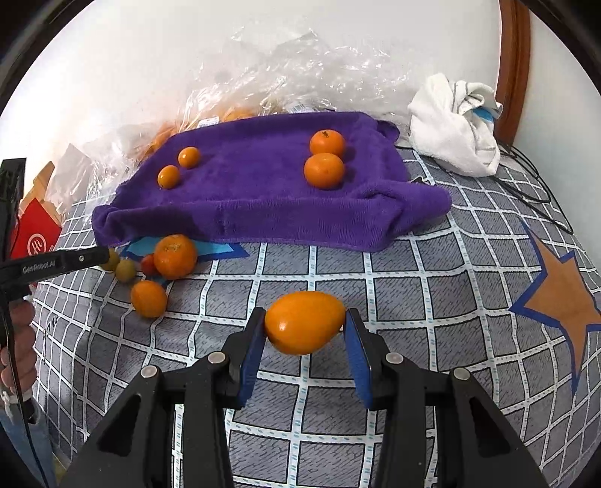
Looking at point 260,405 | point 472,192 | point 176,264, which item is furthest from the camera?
point 472,192

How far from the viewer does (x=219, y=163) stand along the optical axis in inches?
11.37

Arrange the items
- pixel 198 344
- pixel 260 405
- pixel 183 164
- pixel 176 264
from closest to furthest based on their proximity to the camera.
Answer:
pixel 260 405 < pixel 198 344 < pixel 176 264 < pixel 183 164

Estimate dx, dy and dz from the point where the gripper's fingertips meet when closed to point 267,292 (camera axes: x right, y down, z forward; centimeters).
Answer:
(-2.9, -0.9, 4.1)

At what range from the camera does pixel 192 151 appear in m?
0.280

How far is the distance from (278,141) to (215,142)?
108 millimetres

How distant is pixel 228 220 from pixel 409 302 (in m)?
0.159

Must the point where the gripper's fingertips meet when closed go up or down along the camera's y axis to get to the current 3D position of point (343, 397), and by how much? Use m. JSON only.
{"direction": "down", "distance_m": 0.049}

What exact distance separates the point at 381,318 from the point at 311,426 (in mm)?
84

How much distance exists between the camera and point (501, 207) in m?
0.192

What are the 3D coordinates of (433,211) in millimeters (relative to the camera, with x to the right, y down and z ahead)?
(101, -35, 159)

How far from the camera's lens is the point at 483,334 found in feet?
0.385

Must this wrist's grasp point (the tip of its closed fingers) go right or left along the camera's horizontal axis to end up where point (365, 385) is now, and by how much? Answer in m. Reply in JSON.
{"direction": "right", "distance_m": 0.020}

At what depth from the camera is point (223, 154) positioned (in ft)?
0.998

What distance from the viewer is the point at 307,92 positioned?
0.322 m

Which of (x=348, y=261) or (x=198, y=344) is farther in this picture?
(x=348, y=261)

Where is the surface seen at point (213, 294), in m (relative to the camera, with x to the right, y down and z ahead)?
(-0.073, 0.031, 0.173)

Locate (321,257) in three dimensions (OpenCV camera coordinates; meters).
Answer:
(0.013, 0.002, 0.183)

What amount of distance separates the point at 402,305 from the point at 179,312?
0.173 m

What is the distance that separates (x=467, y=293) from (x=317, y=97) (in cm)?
34.3

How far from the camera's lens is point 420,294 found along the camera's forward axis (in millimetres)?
152

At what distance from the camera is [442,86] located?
211 mm

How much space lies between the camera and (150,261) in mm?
183

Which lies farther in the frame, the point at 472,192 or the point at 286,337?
the point at 472,192

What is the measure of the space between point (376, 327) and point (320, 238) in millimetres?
81

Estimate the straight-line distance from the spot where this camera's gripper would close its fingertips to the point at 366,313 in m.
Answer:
0.046
